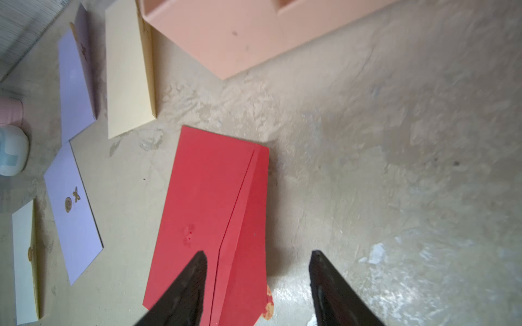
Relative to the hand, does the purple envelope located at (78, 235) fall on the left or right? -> Left.
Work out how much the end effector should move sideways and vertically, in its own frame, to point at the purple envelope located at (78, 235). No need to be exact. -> 30 centimeters to the left; 15 centimeters down.
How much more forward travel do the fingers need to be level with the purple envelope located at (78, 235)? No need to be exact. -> ~16 centimeters.
